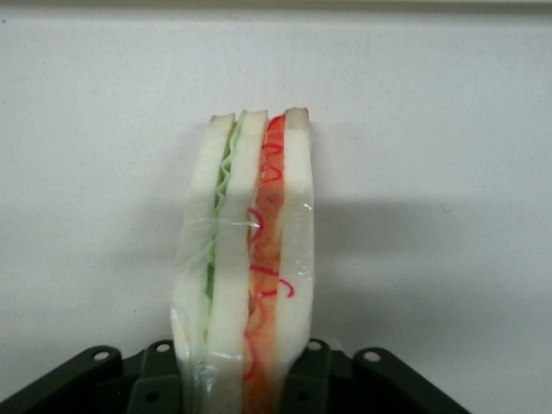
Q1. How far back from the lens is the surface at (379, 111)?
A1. 7.0 inches

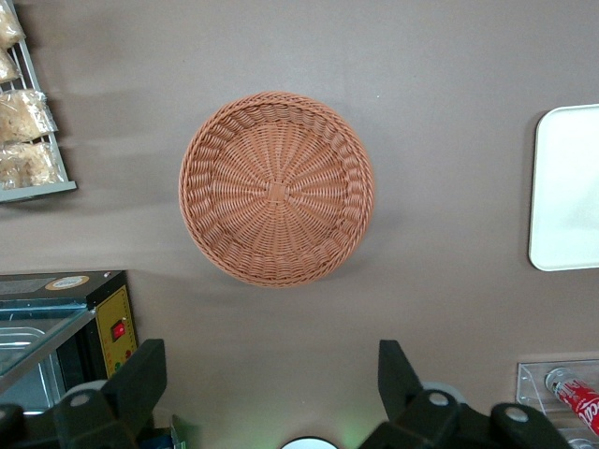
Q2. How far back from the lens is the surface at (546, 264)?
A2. 24.1 inches

